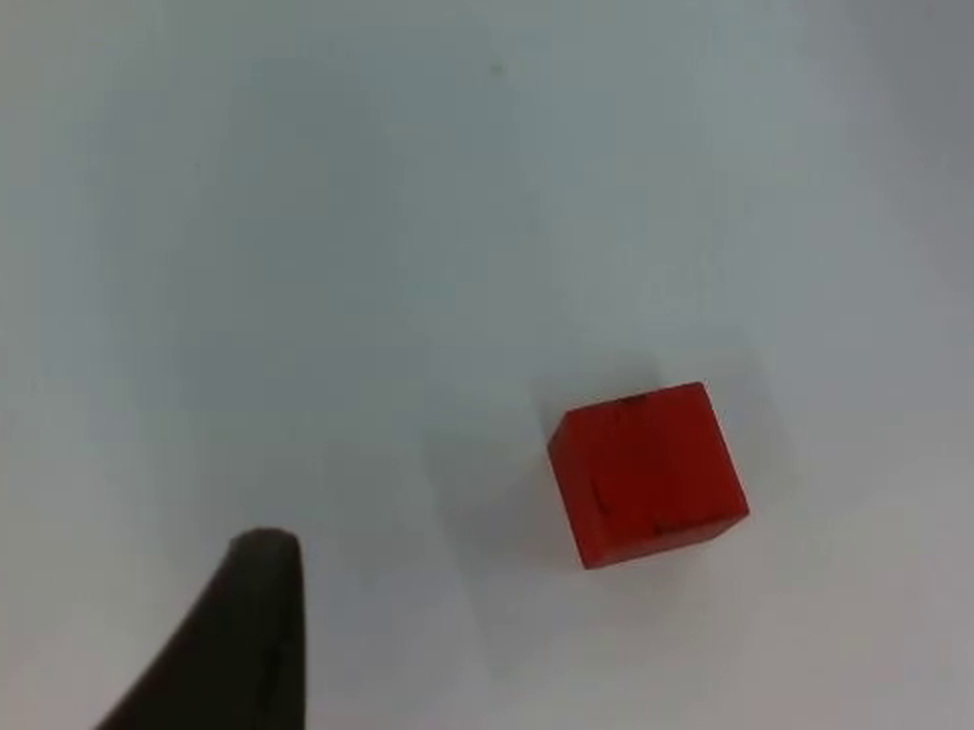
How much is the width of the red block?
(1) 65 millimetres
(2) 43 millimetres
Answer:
1
